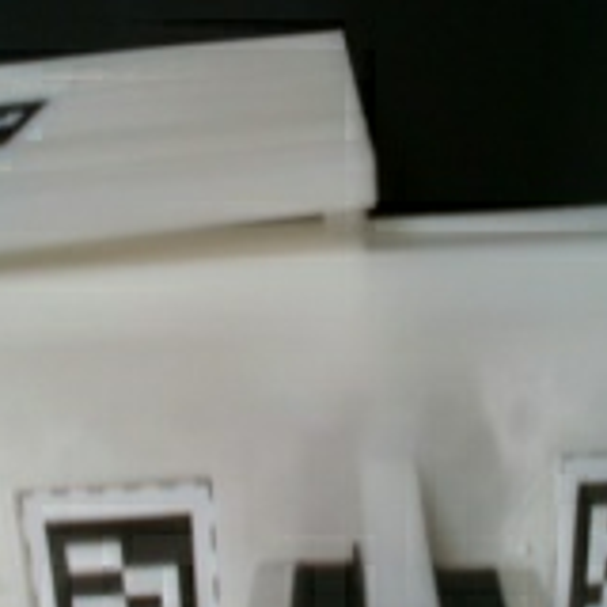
> What distance is point [142, 214] from the camera at? Report lengths in cm.
7.9
> What distance separates point [339, 24] from the camera? Report lengths in cm.
12.5
> Determine whether point [601, 195] or point [263, 202] is closer to the camera.
point [263, 202]
> Camera distance of point [24, 195]? Report lengths in cm.
8.1
> Depth reading at point [536, 70]? Report lengths in cm.
12.7
> I want to know how far point [142, 214] is from point [24, 195]. Report lengths in cm.
1.5
